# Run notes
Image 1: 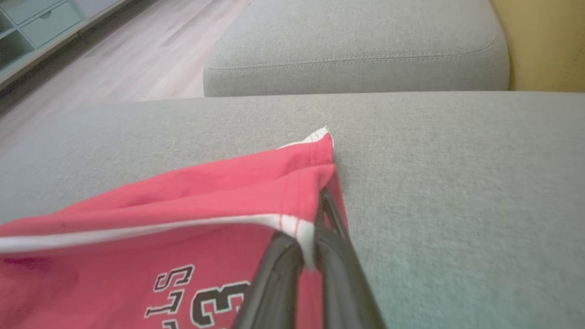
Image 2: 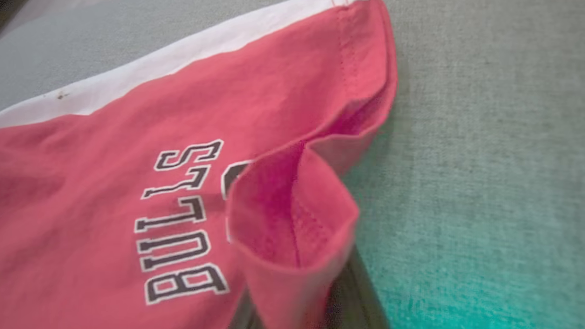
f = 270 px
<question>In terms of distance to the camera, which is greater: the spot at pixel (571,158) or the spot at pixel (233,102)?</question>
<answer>the spot at pixel (233,102)</answer>
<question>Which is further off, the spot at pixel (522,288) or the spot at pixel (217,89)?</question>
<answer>the spot at pixel (217,89)</answer>
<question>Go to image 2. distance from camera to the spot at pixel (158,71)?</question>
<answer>138 mm</answer>
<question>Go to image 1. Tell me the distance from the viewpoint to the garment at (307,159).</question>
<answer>192 mm</answer>
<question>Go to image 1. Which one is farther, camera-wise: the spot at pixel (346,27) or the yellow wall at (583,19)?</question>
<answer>the spot at pixel (346,27)</answer>
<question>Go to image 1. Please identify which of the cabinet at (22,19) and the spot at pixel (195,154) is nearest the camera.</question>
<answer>the spot at pixel (195,154)</answer>
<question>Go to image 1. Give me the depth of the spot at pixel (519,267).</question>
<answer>135 mm</answer>
